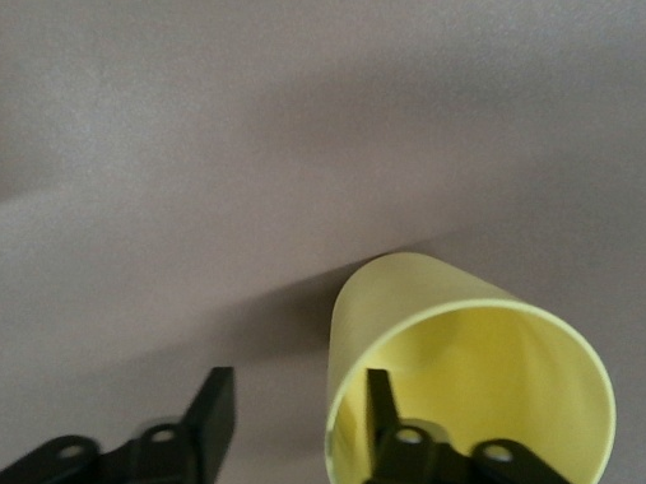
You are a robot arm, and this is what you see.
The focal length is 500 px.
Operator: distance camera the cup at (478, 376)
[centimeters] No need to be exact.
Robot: 18 cm
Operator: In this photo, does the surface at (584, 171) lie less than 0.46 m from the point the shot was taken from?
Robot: Yes
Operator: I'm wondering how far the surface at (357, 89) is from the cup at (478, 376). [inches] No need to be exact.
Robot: 4 in
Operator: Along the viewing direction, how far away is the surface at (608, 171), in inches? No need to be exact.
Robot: 8 in
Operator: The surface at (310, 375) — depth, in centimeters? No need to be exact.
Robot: 20 cm
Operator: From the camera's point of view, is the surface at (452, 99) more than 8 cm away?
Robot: Yes
